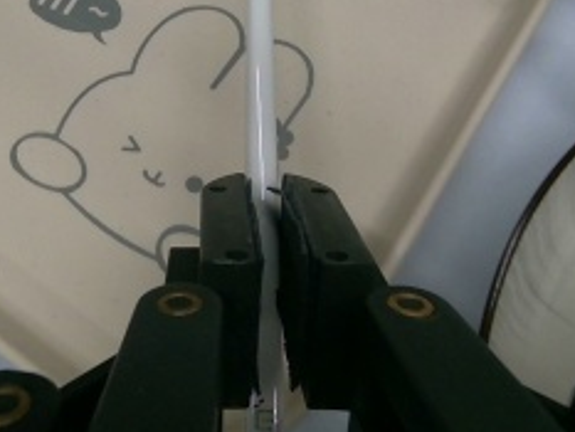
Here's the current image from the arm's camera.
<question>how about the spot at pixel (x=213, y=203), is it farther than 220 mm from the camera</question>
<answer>No.</answer>
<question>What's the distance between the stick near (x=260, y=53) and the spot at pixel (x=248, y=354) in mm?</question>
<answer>71 mm.</answer>
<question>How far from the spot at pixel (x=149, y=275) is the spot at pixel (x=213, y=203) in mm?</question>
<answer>43 mm.</answer>
